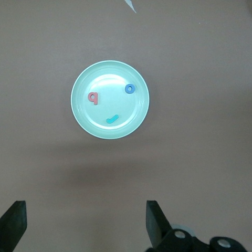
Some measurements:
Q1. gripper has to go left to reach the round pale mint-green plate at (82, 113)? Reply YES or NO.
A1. YES

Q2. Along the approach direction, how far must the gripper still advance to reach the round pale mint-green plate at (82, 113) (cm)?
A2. 37.6 cm

